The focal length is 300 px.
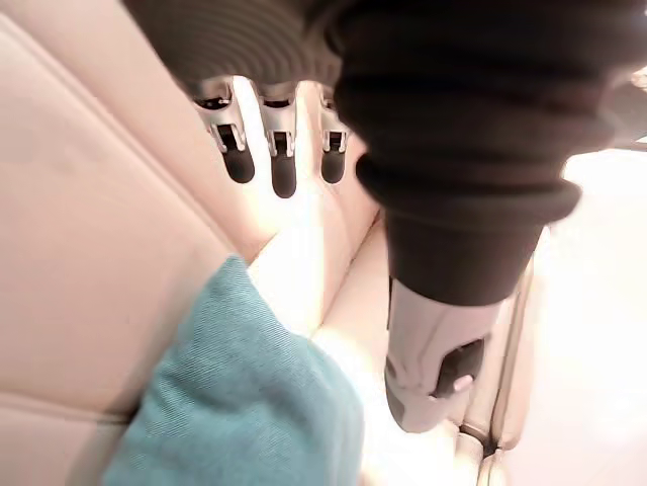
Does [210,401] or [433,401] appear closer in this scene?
[433,401]

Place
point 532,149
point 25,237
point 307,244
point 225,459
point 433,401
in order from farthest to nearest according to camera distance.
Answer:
point 307,244 → point 225,459 → point 25,237 → point 433,401 → point 532,149

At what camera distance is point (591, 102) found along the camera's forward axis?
4.9 cm

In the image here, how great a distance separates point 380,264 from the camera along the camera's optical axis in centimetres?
67.2

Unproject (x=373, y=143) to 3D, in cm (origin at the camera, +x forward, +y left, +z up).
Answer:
(6.4, -0.9, 2.3)

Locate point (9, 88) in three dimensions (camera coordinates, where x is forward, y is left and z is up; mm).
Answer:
(164, 176, 89)

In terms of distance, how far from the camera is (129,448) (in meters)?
0.236

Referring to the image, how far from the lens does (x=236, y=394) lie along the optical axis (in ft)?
0.824

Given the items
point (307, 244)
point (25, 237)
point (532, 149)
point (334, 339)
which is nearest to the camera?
point (532, 149)

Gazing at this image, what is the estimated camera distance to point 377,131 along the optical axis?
0.061 m

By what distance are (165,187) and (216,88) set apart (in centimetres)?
16.0

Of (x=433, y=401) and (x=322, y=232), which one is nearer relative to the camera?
(x=433, y=401)

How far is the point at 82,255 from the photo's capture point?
0.663 ft

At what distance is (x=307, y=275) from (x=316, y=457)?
241mm

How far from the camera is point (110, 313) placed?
22.5 cm

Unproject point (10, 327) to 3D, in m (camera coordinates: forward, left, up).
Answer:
(0.178, 0.189, -0.044)

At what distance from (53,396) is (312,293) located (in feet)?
1.102

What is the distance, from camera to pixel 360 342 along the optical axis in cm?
59.9

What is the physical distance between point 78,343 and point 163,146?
0.152 metres

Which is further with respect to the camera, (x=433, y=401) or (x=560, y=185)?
(x=433, y=401)

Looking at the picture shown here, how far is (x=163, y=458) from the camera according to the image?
0.761 ft

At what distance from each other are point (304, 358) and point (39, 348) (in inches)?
7.43

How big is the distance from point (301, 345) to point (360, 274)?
37.7cm
